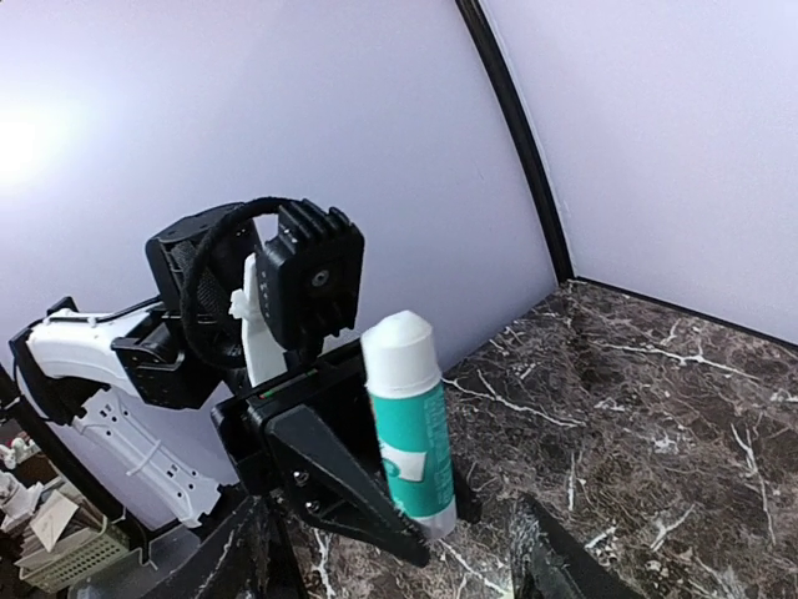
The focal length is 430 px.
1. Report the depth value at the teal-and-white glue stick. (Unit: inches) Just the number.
4.7
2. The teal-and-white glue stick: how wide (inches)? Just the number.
0.8
